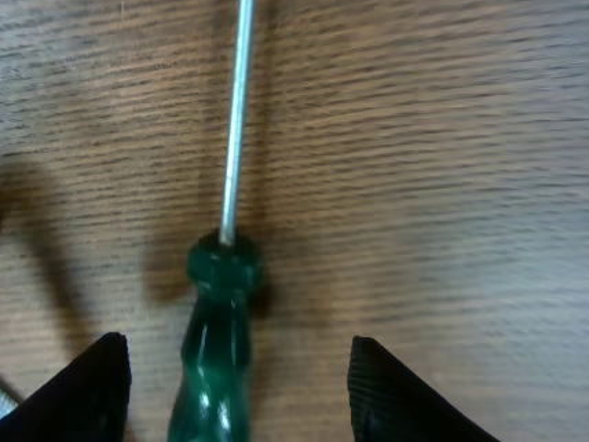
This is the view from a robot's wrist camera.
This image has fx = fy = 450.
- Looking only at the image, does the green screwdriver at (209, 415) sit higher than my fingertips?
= no
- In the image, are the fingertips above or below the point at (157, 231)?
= below
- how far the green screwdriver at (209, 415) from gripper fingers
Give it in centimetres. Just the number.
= 1.5
